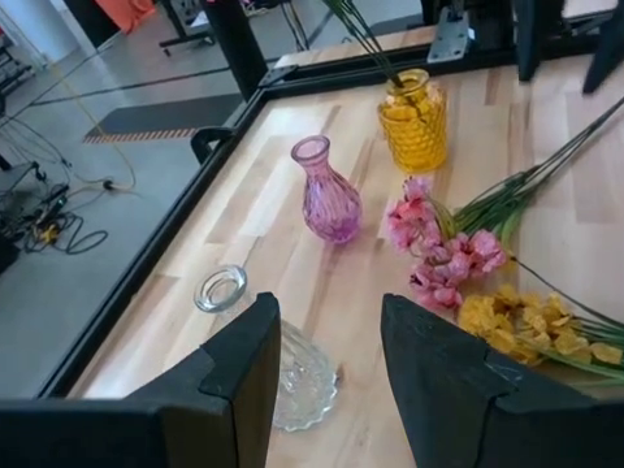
What's the range from the camera to point column 333, row 226, in inches?
=> 16.7 inches, roughly.
is the camera less than 8 inches away from the yellow vase located at column 417, row 117
(Y/N)
=> N
How far does the camera sit from the purple vase located at column 328, row 195, in inches?
=> Around 16.2 inches.
camera to point column 161, row 76 longer than camera to point column 404, row 87? (Y/N)
=> Y
how far away is point column 18, row 358 from the camera in this shot
Answer in inches.
=> The depth is 68.5 inches.
what depth is point column 290, row 276 at
Answer in inches.
=> Its depth is about 17.1 inches.
